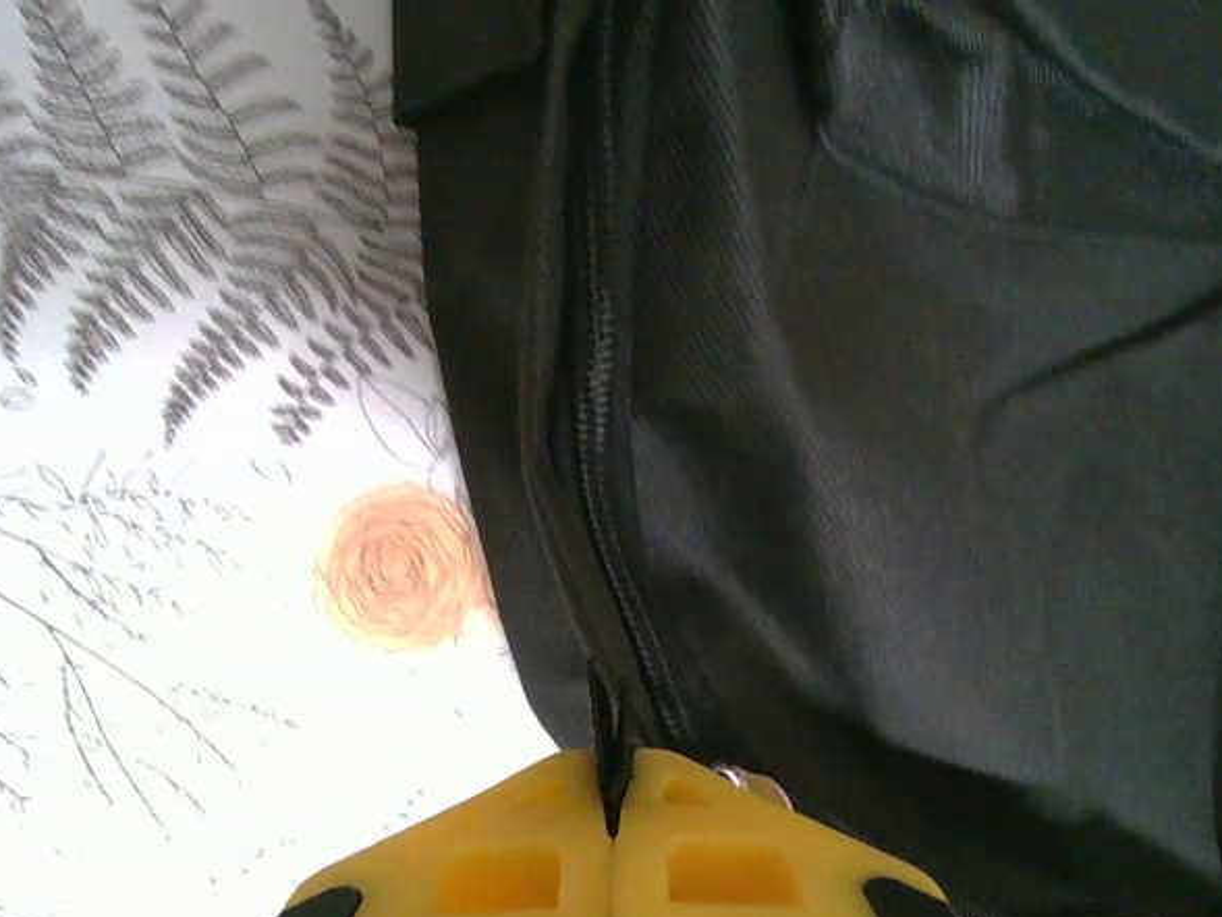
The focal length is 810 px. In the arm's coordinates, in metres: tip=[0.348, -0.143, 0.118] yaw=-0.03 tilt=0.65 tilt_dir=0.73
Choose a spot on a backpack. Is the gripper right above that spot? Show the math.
Backpack: at (779, 476)
Where the gripper would land: (392, 644)
Error right in the image ≈ 0.053 m
Error up in the image ≈ 0.037 m
Image right, in the arm's axes = (cos(yaw), sin(yaw)) = (cos(-0.03), sin(-0.03)) = (1.000, -0.030)
Image up, in the arm's axes = (-sin(yaw), cos(yaw)) = (0.030, 1.000)
Move = error right × image right + error up × image up = 0.053 × (1.000, -0.030) + 0.037 × (0.030, 1.000) = (0.054, 0.035) m
Target = tip + move = (0.348, -0.143) + (0.054, 0.035) = (0.402, -0.108) m
Distance to move = √(0.054² + 0.035²) = 0.064 m
Lined up (within 0.02 m)? 0.064 ≥ 0.02, so no
